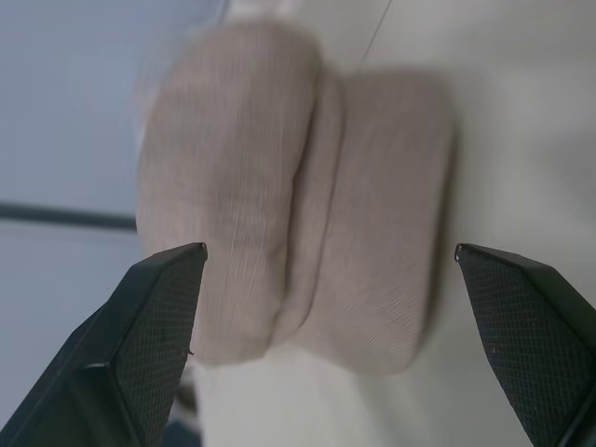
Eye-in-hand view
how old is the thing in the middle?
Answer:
i can't tell its age from a photo.
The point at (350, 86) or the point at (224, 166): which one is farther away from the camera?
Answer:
point at (350, 86)
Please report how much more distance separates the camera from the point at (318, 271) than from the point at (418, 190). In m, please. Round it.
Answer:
0.04
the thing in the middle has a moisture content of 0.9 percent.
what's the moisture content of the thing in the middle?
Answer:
0.9 percent
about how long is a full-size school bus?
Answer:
around 12 meters
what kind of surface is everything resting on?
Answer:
a plain whitish surface
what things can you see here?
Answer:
a folded beige knit cloth item and two dark gripper fingers
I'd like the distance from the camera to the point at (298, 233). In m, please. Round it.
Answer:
0.19
